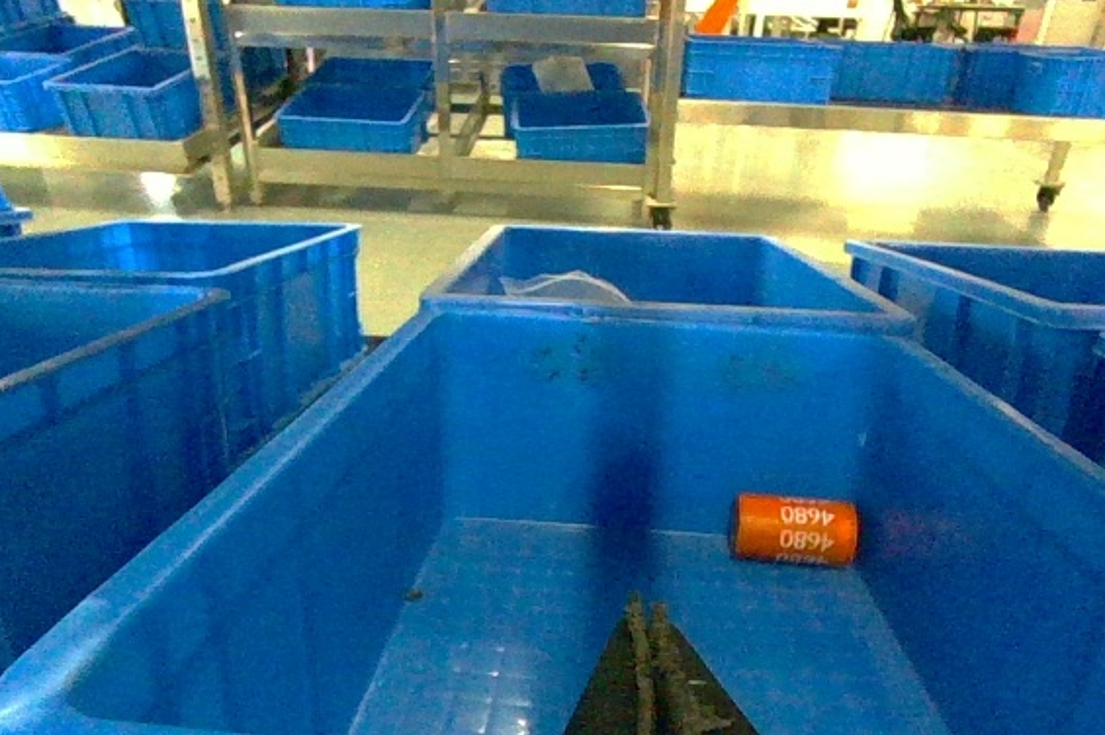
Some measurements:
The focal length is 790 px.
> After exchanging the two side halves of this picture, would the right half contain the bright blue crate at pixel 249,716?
yes
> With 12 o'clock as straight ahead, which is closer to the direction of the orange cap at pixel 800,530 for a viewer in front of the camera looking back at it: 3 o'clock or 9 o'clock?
9 o'clock
